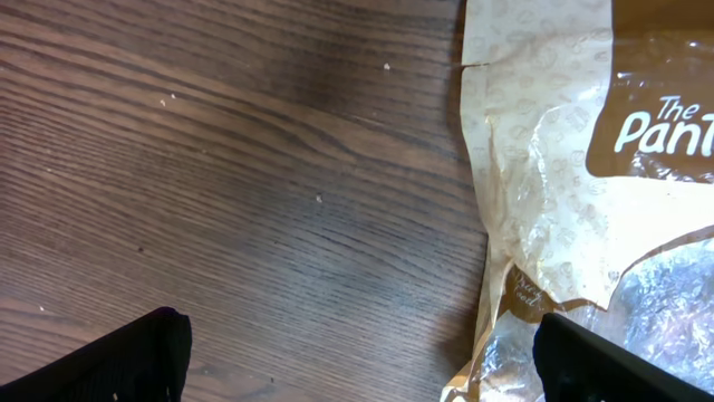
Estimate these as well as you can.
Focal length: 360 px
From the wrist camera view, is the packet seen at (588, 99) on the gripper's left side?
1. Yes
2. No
2.
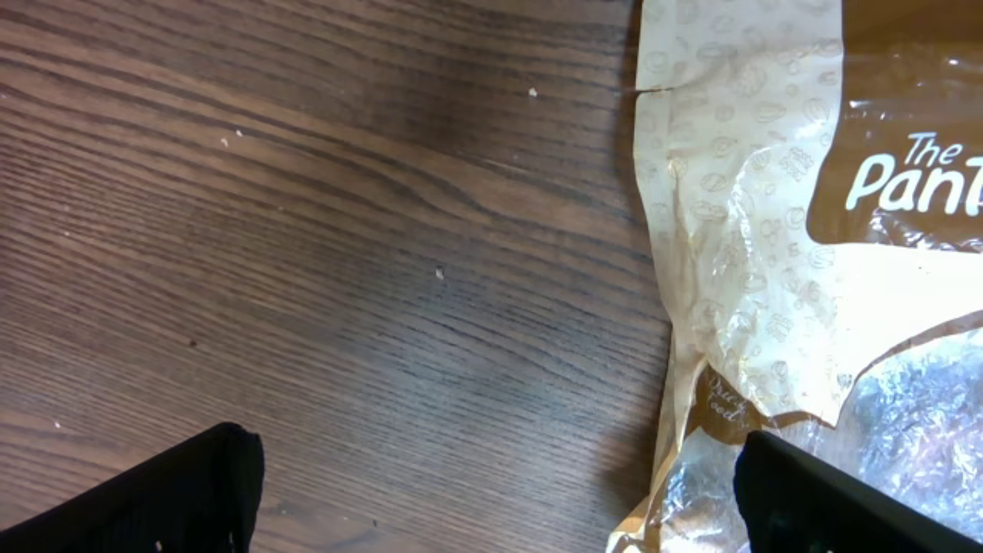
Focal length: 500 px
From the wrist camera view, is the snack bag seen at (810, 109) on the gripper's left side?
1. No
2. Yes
1.
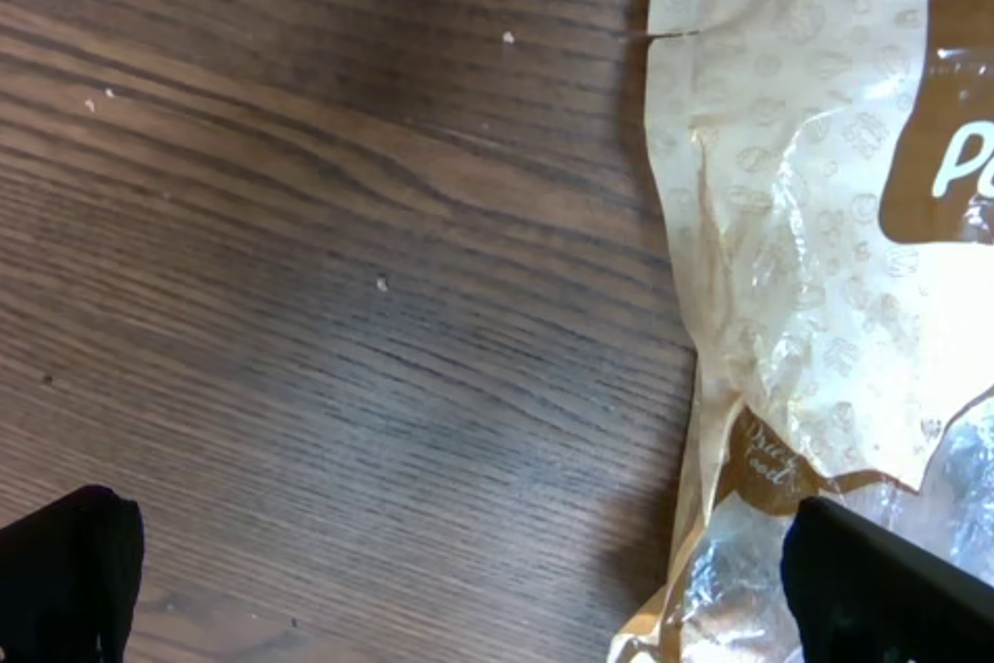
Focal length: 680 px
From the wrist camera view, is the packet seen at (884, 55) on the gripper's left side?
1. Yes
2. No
2.
